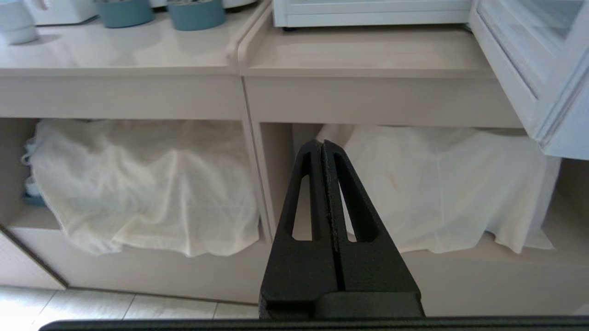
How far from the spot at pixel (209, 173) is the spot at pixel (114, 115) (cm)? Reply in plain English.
Straight line: 27.4 centimeters.
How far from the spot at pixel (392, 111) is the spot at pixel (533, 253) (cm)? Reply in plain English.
Straight line: 60.2 centimeters.
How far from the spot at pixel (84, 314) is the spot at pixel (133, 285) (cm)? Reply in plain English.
Straight line: 20.4 centimeters.
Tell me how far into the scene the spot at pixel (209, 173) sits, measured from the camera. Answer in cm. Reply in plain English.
That's 78.6 centimeters.
